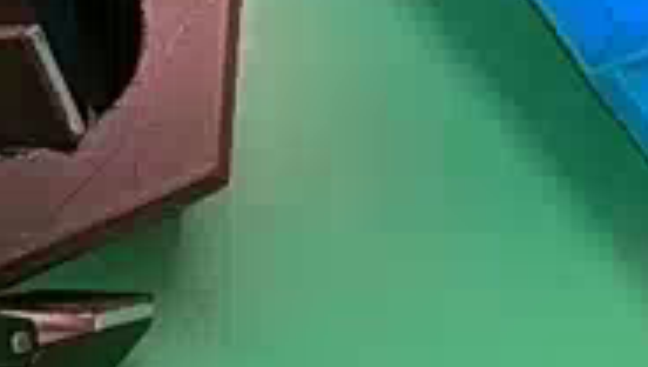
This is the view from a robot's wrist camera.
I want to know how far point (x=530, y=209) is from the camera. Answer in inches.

9.1 inches

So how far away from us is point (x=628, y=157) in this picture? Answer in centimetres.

24.9 centimetres

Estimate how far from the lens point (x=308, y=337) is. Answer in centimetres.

20.3 centimetres

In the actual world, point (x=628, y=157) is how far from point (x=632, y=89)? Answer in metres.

0.035 metres

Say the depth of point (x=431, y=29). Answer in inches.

9.0 inches

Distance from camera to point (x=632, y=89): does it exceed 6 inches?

Yep

